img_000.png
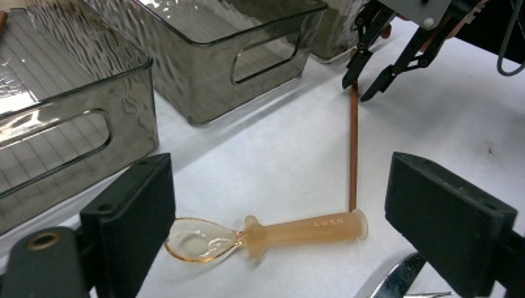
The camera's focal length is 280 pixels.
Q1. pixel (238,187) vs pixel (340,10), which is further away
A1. pixel (340,10)

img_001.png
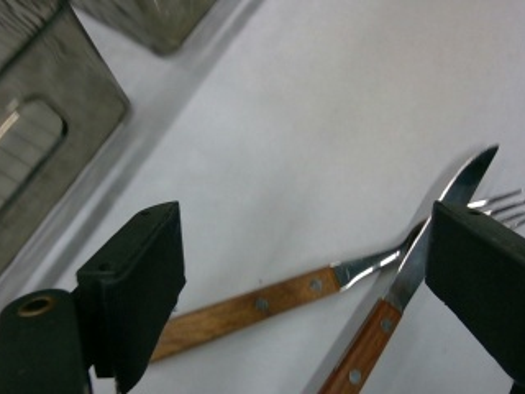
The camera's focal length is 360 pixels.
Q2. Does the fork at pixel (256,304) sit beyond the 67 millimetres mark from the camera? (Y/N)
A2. Y

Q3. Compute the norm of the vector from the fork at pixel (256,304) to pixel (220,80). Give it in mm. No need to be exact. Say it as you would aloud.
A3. one hundred twenty-seven millimetres

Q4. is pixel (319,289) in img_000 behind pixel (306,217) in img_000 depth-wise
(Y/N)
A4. N

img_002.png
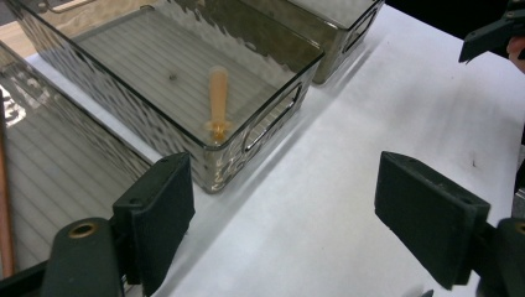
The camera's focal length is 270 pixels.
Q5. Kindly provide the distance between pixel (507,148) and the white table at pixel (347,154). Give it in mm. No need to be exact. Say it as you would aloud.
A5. two hundred sixteen millimetres

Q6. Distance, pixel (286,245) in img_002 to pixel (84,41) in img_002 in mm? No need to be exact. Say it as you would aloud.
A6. three hundred sixteen millimetres

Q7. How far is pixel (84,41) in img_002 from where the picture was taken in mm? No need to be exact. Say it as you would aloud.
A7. three hundred eight millimetres

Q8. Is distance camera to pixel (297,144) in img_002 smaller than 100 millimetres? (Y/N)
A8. N

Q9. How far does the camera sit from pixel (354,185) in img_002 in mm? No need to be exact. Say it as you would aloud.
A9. two hundred sixty-two millimetres

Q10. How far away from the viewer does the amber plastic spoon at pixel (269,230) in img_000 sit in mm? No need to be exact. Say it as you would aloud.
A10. one hundred seventy-nine millimetres

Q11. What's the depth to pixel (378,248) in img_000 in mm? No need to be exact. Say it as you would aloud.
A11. one hundred ninety-five millimetres

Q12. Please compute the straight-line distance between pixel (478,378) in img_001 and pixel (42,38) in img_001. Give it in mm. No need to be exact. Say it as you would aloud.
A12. two hundred thirty-five millimetres

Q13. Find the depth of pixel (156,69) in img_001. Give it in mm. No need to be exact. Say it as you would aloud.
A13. two hundred nine millimetres

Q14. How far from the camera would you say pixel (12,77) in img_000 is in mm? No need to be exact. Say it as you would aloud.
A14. two hundred thirty-two millimetres

